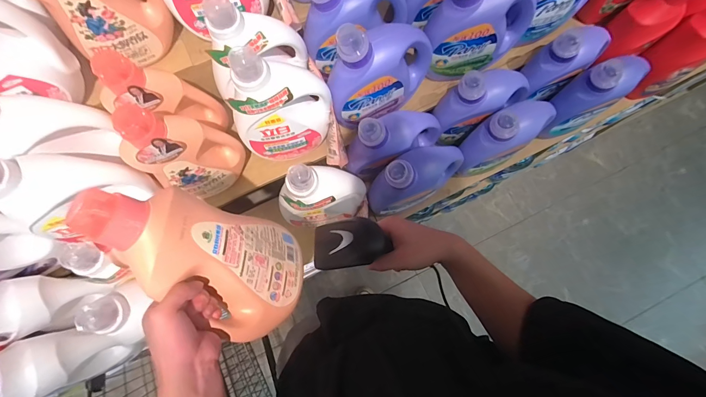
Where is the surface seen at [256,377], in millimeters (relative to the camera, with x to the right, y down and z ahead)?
(-309, 573, 1066)

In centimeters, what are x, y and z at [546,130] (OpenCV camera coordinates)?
(52.6, -18.5, 90.5)

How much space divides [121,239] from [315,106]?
1.412ft

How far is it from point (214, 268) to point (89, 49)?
53.6 centimetres

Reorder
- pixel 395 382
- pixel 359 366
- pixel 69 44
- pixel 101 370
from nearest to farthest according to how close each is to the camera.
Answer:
pixel 395 382 < pixel 359 366 < pixel 69 44 < pixel 101 370

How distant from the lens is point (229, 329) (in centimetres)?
43.9

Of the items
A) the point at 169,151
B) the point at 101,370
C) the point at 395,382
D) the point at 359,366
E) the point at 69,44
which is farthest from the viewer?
the point at 101,370

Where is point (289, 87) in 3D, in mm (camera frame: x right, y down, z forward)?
(-112, -194, 586)

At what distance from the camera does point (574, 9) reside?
86.4 cm

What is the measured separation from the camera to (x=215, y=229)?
43.9 centimetres

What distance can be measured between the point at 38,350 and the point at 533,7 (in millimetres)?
1164

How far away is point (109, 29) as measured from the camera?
0.610m

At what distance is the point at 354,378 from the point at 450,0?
691mm

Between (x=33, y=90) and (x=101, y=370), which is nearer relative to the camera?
(x=33, y=90)

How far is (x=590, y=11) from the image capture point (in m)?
0.927

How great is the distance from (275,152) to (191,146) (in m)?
0.188

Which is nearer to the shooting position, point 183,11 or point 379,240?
point 379,240

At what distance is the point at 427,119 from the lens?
29.59 inches

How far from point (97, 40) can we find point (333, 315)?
67.7cm

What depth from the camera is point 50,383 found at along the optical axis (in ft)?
1.985

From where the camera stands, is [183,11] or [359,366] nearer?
[359,366]

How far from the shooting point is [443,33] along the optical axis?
0.709 meters

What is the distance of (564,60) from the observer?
772 mm
